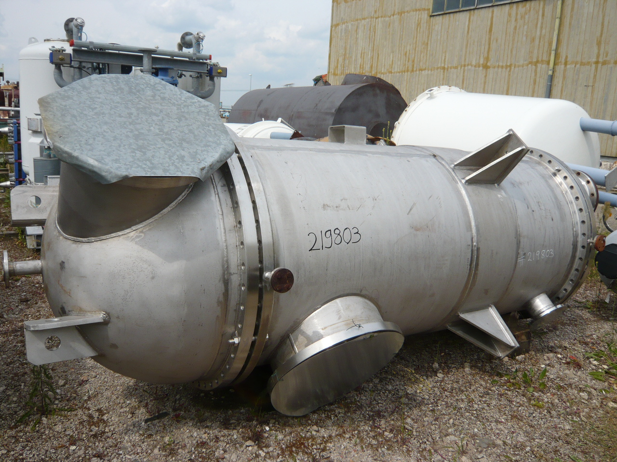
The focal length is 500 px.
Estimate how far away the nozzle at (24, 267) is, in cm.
220.4
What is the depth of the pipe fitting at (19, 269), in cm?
220.4
